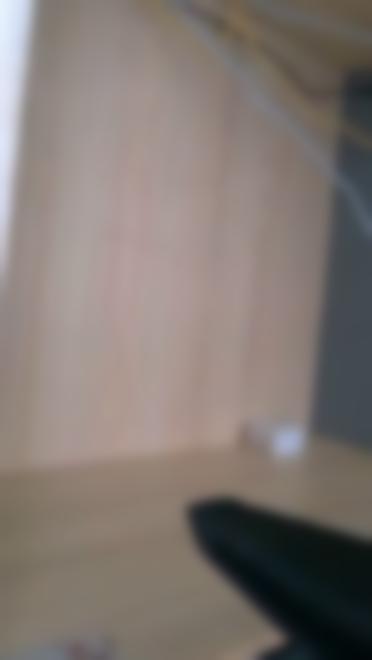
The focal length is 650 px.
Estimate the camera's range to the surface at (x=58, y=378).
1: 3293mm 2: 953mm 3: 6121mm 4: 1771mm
2: 953mm
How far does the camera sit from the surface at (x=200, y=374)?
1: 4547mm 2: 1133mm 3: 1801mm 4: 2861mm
2: 1133mm
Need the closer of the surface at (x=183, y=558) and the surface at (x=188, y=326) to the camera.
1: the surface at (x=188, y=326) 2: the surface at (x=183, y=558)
2: the surface at (x=183, y=558)
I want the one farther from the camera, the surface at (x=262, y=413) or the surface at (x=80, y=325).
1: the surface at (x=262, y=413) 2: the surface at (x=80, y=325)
1: the surface at (x=262, y=413)
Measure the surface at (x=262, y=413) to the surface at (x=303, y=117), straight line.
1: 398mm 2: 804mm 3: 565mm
3: 565mm
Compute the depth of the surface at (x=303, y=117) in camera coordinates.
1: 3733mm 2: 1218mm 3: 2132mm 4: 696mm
2: 1218mm
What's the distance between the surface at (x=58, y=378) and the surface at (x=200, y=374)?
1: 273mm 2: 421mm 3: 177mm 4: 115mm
1: 273mm
